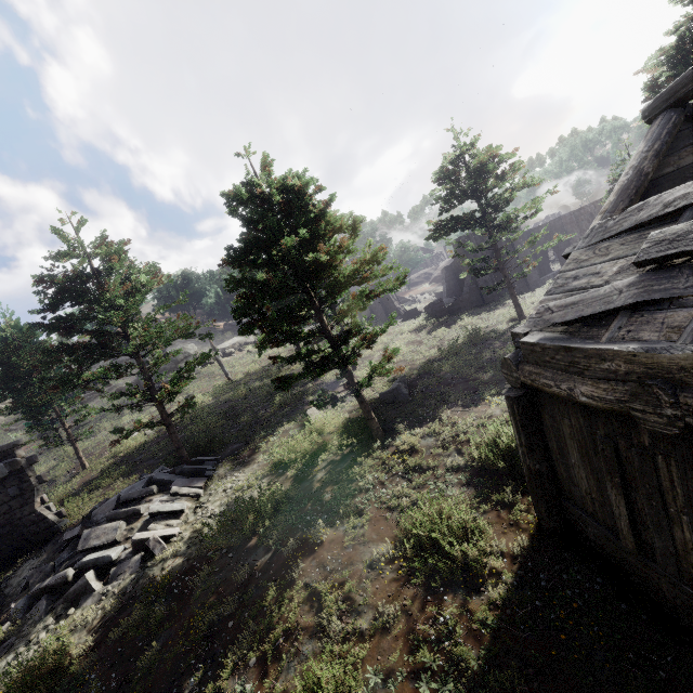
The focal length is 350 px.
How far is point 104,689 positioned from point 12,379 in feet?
63.5

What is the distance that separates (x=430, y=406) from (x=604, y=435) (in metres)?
8.39

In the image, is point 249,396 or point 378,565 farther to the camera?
point 249,396

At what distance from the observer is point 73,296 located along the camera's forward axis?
1316cm

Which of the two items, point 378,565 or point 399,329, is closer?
point 378,565

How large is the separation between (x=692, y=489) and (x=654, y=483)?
1.31ft

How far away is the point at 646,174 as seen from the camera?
19.3 feet

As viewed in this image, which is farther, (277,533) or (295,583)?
(277,533)

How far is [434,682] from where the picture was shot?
4.67 meters

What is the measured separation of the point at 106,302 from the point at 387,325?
11.5 m

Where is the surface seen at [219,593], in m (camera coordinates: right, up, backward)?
(-2.85, -5.53, -7.75)

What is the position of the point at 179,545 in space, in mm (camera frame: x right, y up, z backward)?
(-4745, -5636, -9828)

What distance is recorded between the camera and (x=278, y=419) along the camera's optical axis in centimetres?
1697

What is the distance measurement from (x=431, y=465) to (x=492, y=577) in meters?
3.49

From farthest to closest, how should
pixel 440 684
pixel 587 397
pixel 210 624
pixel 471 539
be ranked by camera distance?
pixel 210 624 → pixel 471 539 → pixel 440 684 → pixel 587 397

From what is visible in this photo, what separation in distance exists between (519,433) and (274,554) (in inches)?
240

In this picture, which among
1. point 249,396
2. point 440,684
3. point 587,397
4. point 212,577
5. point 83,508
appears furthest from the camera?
point 249,396

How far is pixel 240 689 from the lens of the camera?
5559 millimetres

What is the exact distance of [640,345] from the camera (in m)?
3.51

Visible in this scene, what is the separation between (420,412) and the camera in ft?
38.9

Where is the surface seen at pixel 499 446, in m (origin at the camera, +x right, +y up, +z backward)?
(3.68, -2.41, -8.32)

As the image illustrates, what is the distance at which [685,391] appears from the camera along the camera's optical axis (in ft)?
10.2

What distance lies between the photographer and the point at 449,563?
20.7 ft
